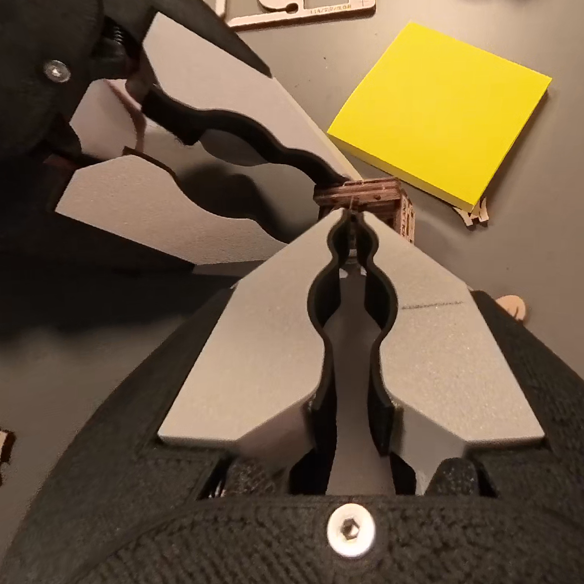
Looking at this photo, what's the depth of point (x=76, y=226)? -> 12.5 centimetres
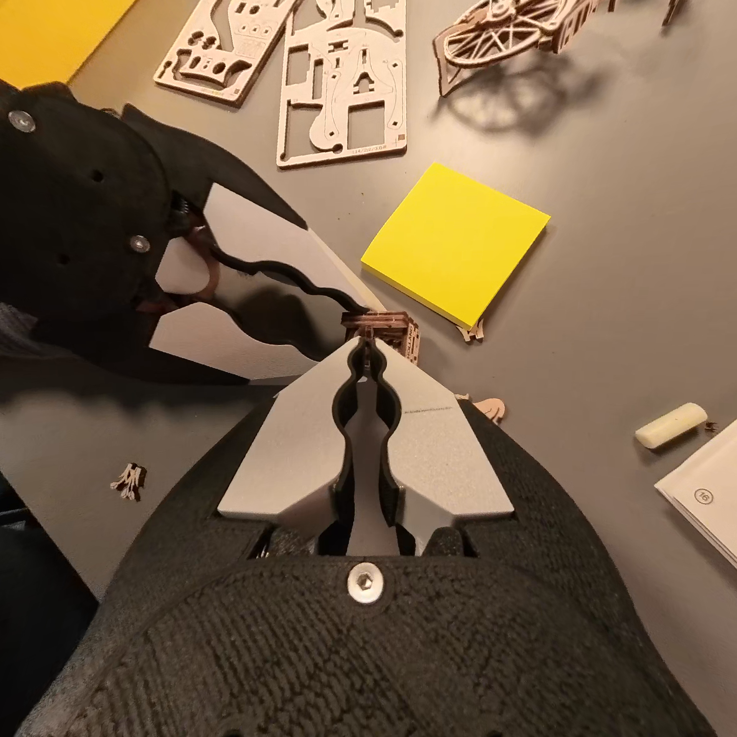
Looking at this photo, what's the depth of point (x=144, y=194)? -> 11.0 centimetres
